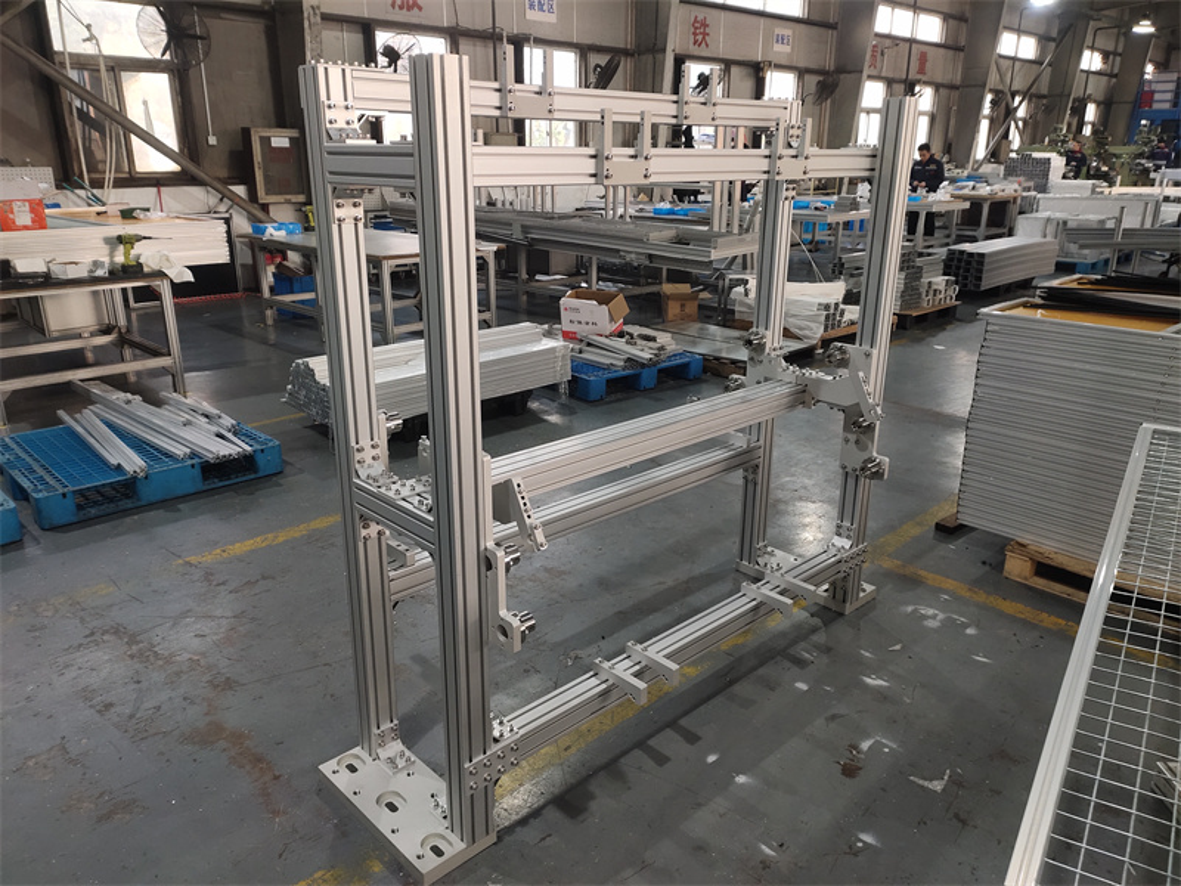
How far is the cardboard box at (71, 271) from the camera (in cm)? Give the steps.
Edge pixels: (48, 269), (90, 270)
Physical size ≈ 28.7 cm
Size in pixels = √((90 − 48)² + (270 − 269)²) = 42 px
Focal length ≈ 790 px
Distance from the camera = focal length × physical size ÷ size in pixels = 790 × 28.7 ÷ 42 = 539.8 cm
